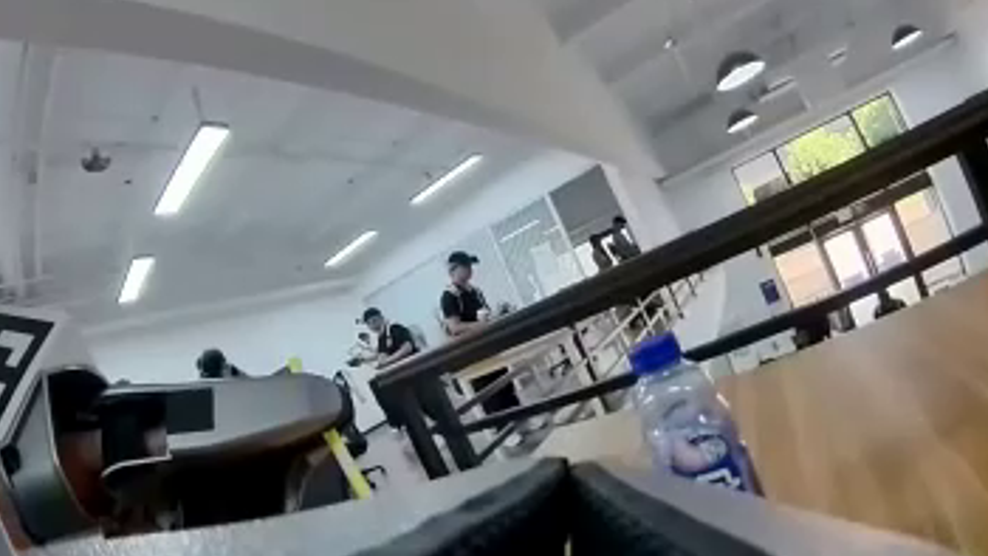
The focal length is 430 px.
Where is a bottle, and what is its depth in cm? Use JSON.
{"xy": [684, 421], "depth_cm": 27.9}
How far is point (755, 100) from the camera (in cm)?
632.7
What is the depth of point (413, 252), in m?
6.17
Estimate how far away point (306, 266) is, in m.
6.33
